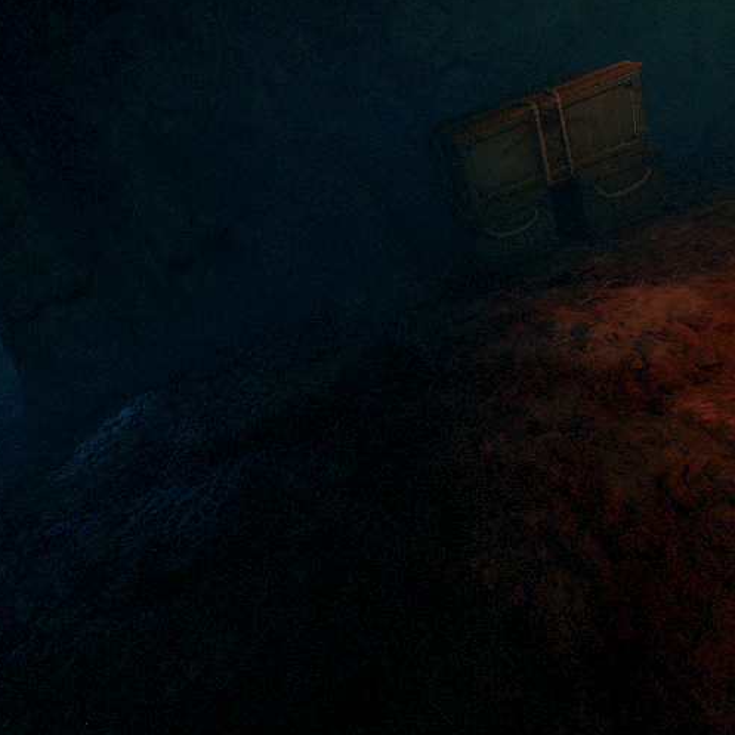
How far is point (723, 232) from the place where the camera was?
4781 mm

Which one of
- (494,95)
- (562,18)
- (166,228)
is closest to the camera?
(166,228)

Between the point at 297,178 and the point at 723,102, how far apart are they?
279 inches

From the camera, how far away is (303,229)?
8.09 m

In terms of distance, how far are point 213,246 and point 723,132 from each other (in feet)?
26.6

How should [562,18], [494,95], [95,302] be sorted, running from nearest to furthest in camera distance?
[95,302] < [562,18] < [494,95]

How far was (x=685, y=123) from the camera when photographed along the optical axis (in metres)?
7.77

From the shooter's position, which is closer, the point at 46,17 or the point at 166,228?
the point at 46,17

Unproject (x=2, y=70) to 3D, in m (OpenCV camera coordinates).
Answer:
(-4.42, -3.60, 5.46)

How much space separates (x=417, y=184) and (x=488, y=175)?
142 inches

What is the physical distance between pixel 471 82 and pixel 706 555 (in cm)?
860

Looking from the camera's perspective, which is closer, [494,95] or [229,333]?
[229,333]

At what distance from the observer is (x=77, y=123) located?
643cm

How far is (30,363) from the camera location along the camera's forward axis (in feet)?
21.1

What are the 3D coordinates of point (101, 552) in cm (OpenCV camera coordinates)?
(-224, 154, 401)

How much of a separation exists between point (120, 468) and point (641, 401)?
504 centimetres

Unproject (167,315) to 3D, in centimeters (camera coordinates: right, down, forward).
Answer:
(-302, -80, 705)

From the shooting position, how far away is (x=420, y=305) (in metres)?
5.96

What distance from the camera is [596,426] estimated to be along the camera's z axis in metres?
3.25

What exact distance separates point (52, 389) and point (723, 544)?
294 inches

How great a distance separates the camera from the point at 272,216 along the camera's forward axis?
811cm

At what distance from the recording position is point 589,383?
12.0ft

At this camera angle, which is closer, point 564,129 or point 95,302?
point 564,129
